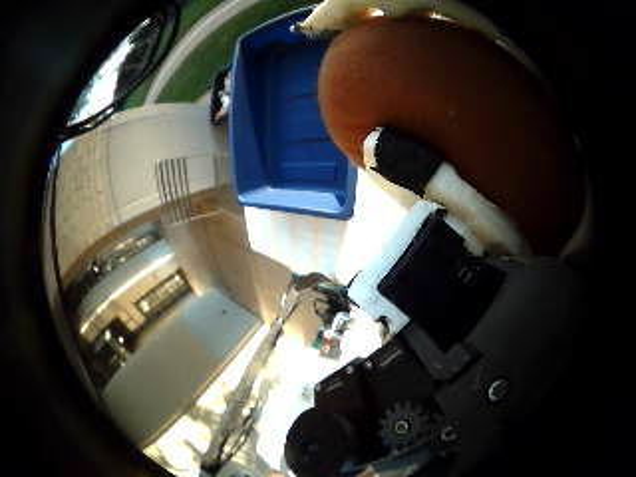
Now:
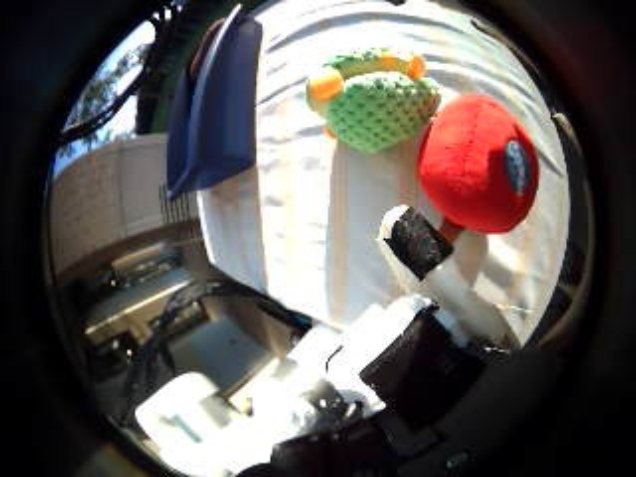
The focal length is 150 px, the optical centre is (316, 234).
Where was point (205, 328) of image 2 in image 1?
[193, 301]
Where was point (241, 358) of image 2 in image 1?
[232, 327]
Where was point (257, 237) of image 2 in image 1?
[335, 239]
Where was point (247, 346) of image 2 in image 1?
[238, 315]
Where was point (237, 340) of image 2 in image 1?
[228, 310]
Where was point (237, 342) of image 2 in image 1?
[228, 312]
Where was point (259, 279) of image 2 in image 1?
[325, 265]
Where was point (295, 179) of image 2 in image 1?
[383, 214]
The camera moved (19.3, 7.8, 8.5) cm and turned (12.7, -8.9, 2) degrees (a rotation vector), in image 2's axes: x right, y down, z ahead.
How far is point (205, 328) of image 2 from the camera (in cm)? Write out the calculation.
Same point in image 1: (193, 301)
Lens distortion: too large to triangulate
Estimated depth ~ 285.2 cm
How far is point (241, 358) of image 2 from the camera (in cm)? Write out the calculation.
Same point in image 1: (232, 327)
Lens distortion: too large to triangulate
Estimated depth ~ 228.1 cm
